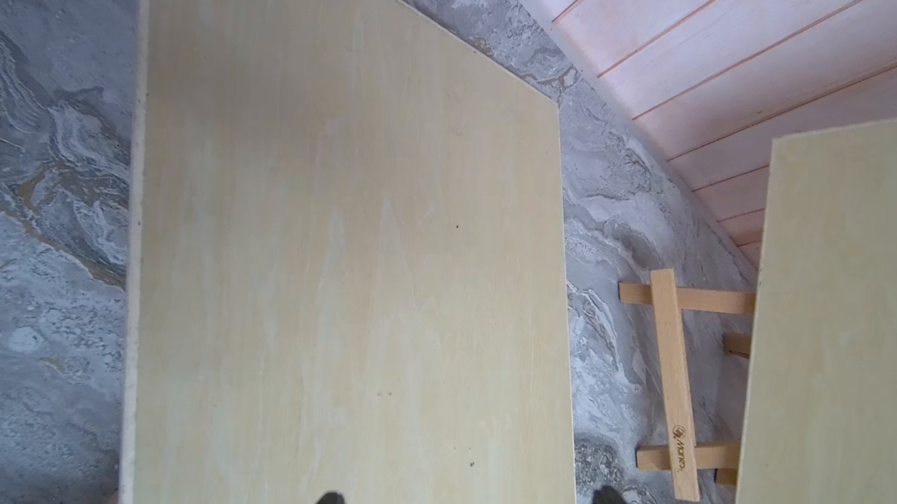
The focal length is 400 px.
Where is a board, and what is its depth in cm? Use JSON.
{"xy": [349, 314], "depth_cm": 19.9}
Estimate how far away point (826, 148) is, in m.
0.30
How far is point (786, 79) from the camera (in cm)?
38.0
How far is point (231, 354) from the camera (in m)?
0.17
